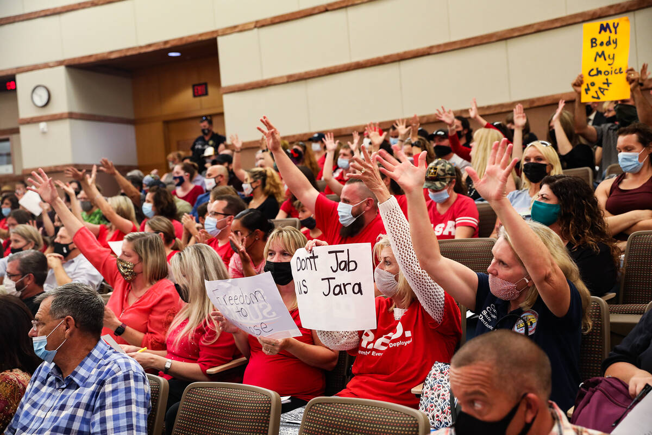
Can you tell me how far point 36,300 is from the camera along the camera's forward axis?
266 centimetres

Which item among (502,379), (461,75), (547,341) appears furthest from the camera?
(461,75)

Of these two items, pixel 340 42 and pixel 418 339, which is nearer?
pixel 418 339

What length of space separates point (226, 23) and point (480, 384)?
9.20m

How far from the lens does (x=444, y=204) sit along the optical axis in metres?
4.61

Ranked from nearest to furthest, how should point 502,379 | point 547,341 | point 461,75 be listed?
point 502,379 < point 547,341 < point 461,75

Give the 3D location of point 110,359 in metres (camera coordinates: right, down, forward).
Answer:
(-0.83, 0.55, 2.38)

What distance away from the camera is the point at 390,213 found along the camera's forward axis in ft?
8.57

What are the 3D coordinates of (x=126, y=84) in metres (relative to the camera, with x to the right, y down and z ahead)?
(-4.10, -2.75, 12.75)

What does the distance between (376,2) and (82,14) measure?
5.65 m

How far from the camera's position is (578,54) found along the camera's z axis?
23.2 feet

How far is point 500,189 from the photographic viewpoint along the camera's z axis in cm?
207

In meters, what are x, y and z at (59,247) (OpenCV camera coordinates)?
(-2.40, 0.27, 5.57)

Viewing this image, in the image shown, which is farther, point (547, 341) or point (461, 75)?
point (461, 75)

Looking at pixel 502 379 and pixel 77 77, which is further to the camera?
pixel 77 77

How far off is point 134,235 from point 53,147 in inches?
333

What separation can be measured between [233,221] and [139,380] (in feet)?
5.56

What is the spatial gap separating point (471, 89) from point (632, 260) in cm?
482

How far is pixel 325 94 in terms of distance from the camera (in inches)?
353

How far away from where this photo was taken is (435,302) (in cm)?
251

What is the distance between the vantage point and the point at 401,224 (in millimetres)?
2588

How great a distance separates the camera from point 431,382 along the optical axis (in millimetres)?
2252

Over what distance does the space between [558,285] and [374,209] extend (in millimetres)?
1776
